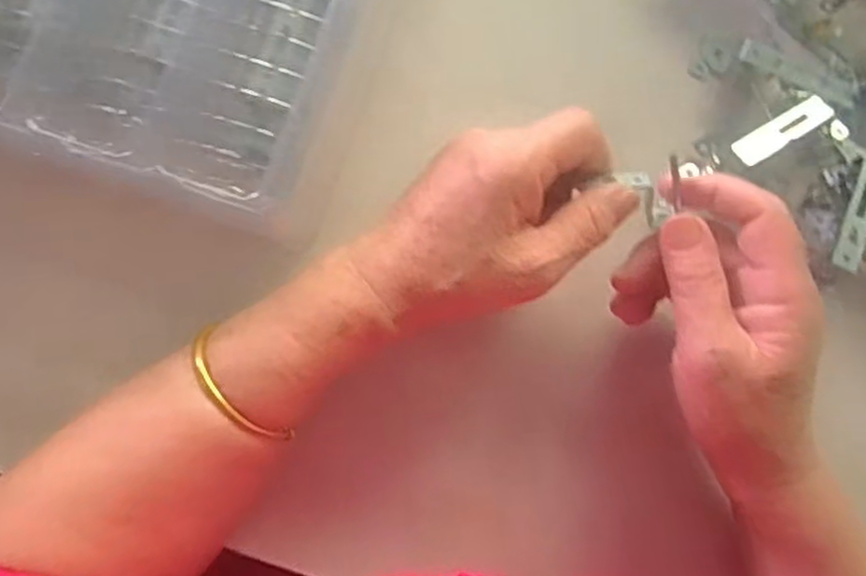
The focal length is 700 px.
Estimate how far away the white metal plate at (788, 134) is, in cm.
37.7
